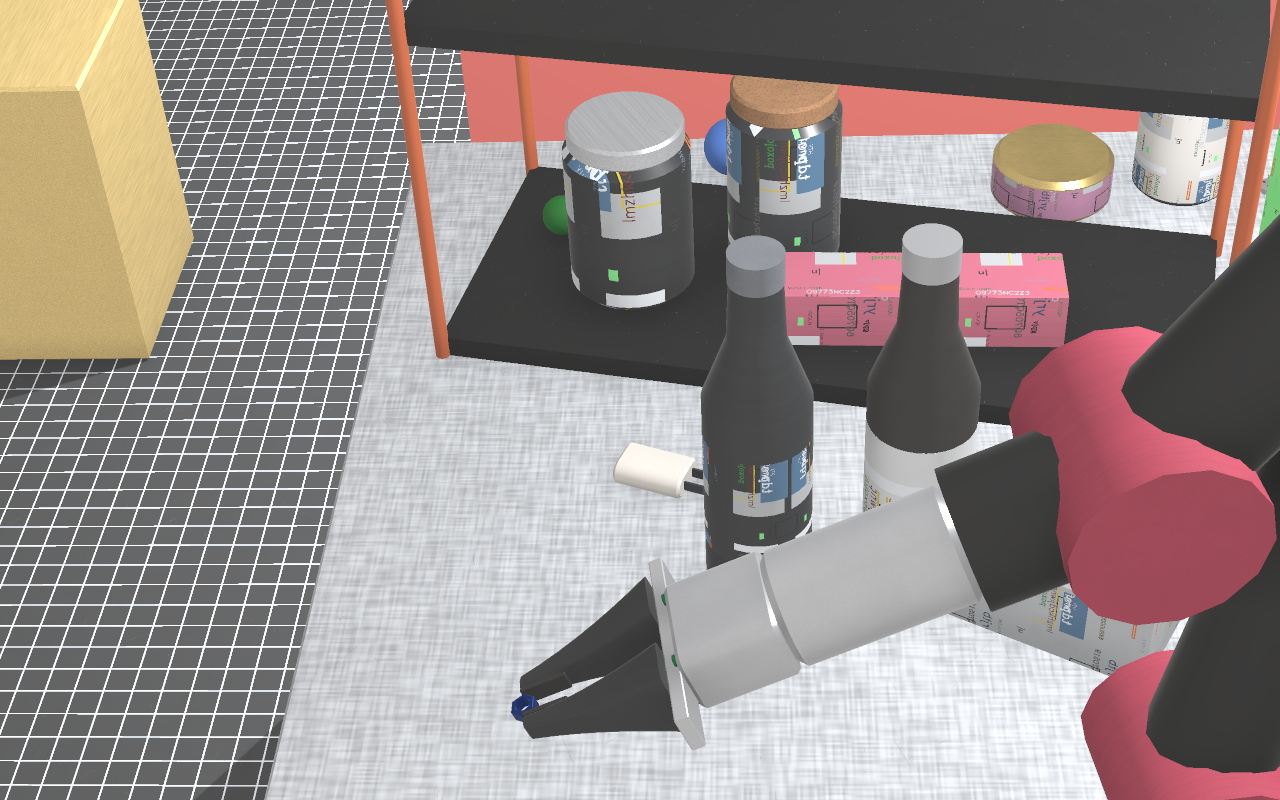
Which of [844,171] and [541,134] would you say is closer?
[844,171]

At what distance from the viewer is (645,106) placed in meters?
1.268

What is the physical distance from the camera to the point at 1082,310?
1.285 m

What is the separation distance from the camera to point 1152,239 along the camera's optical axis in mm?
1342

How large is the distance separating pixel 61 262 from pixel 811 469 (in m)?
1.486

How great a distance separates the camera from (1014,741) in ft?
3.377

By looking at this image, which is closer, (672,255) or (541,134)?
(672,255)

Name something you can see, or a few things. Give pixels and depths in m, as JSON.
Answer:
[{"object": "can", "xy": [1052, 172], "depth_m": 1.374}, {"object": "jar", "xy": [784, 162], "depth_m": 1.262}]

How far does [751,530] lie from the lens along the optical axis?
41.85 inches

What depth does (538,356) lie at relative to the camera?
1.284 m

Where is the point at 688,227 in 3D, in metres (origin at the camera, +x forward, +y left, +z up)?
(1.289, -0.032, 0.113)

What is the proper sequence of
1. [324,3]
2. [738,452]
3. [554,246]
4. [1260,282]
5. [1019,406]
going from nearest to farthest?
[1260,282] < [1019,406] < [738,452] < [554,246] < [324,3]

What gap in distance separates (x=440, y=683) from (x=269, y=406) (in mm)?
1299

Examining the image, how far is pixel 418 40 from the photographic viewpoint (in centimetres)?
115.0

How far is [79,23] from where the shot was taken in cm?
227.2

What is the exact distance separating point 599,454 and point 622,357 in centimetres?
8.0

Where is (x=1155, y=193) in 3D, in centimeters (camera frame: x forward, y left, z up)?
(139.4, -36.6, 14.7)

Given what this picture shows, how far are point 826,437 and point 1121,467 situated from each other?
20.75 inches
